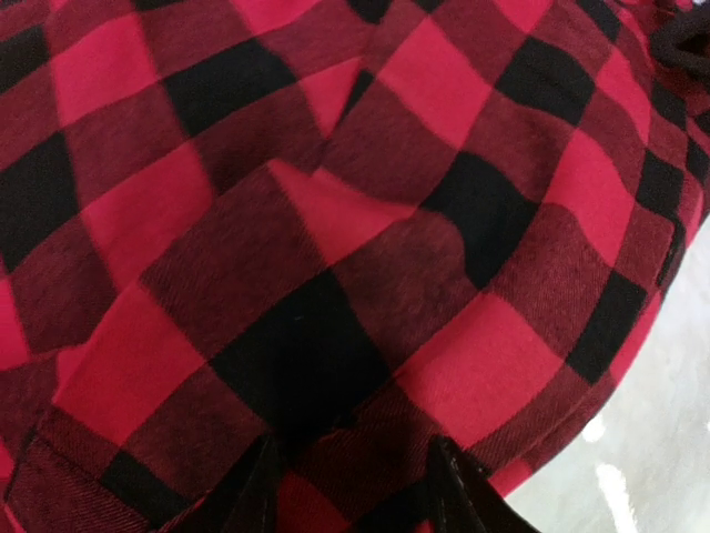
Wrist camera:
Depth-wise, the spot at pixel (642, 16) exceeds the spot at pixel (100, 225) by six centimetres.
Depth-wise, the spot at pixel (259, 102) exceeds the spot at pixel (219, 489) by five centimetres.
Depth-wise, the spot at pixel (251, 102) exceeds the spot at pixel (72, 510) by five centimetres.
The depth of the spot at pixel (294, 101) is twelve centimetres.
The spot at pixel (642, 16) lies at a distance from the spot at pixel (219, 489) of about thirty-two centimetres.
